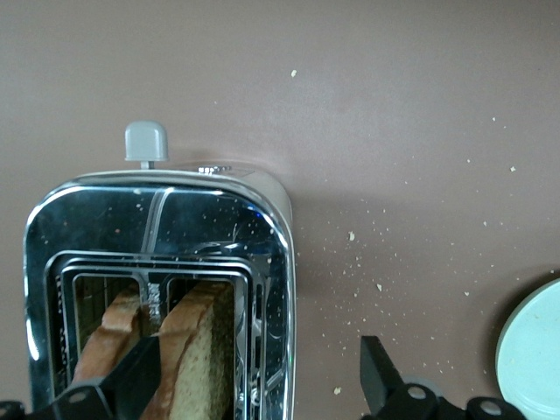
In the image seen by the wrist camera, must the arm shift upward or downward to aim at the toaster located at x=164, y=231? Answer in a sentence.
Aiming the end effector at the toaster requires, in the camera image, a move up.
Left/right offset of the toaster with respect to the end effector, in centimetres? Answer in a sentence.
The TCP must translate sideways to align with the toaster, by 5.1 cm to the left.
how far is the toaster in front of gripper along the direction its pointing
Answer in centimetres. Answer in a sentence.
Along the gripper's pointing direction, the toaster lies ahead of the fingertips by 1.6 cm.
